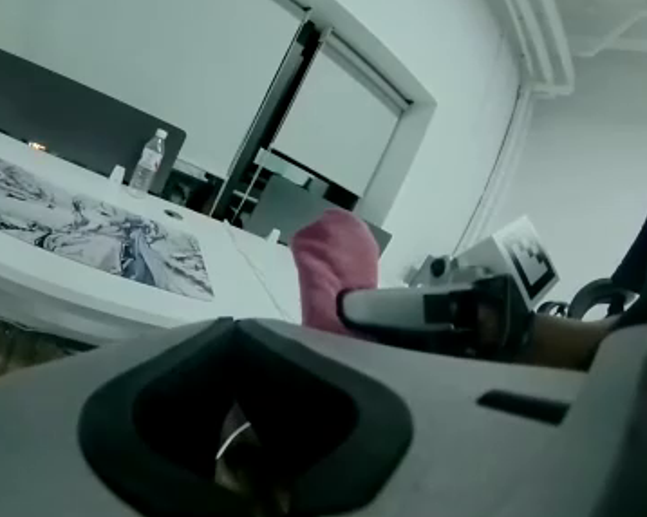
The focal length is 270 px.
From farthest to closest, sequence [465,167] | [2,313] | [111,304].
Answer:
1. [465,167]
2. [2,313]
3. [111,304]

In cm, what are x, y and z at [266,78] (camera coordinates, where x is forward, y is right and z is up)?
(96.8, -20.4, 75.0)

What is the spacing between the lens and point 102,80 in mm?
603

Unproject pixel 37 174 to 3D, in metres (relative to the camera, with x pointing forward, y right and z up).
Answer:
(0.400, -0.680, 0.168)

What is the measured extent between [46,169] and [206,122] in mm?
637

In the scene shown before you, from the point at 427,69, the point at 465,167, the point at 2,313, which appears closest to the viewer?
the point at 2,313

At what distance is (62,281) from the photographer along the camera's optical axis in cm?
27.5

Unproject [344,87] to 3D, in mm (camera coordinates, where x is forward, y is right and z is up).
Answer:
(1261, 152, 861)

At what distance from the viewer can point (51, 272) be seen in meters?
0.270

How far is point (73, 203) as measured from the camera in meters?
0.431

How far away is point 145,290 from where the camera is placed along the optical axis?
1.292 ft

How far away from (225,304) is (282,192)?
2.043 feet

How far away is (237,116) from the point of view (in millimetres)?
978

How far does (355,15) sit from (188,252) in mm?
1171

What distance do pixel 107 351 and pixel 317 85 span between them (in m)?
1.396

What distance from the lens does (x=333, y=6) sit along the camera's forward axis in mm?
870

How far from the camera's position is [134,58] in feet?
2.077

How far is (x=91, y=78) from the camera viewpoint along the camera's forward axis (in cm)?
57.6

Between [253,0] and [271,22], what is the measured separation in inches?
4.76

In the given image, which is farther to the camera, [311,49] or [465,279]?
[311,49]

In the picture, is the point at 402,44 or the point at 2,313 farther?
the point at 402,44

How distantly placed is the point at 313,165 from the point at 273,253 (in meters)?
0.620

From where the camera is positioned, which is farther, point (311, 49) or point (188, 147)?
point (311, 49)
